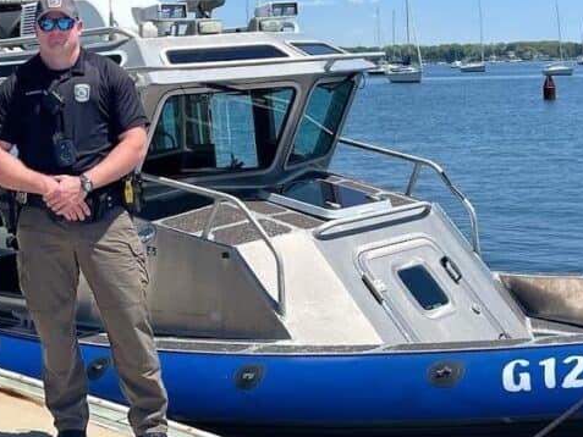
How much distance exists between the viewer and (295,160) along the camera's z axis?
21.7 ft

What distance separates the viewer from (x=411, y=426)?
4836 millimetres

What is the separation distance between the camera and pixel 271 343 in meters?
5.39

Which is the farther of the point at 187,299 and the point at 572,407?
the point at 187,299

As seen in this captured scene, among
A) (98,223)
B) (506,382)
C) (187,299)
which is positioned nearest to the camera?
(98,223)

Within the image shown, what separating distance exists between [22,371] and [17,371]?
0.28 ft

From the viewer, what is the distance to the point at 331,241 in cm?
570

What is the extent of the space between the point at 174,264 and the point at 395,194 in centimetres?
167

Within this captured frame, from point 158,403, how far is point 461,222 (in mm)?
14605

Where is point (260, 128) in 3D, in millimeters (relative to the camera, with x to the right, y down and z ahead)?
(-193, -566, 6356)

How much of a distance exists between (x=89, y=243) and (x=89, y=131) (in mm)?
418

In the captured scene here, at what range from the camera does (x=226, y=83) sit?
5.87 metres

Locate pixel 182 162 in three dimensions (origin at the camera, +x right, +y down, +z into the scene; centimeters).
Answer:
(-66, -34, 614)

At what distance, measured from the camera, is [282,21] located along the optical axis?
21.7 ft

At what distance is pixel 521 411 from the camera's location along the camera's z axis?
4.63m

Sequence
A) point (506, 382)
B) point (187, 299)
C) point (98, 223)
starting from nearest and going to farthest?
1. point (98, 223)
2. point (506, 382)
3. point (187, 299)

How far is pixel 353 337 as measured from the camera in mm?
5471

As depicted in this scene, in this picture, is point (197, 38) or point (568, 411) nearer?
point (568, 411)

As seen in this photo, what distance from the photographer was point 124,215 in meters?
3.85

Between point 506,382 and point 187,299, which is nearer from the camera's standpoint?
point 506,382

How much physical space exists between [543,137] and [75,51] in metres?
32.2

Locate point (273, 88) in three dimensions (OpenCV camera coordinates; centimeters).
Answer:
(-11, -80, 622)

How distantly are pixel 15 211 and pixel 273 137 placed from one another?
277 centimetres
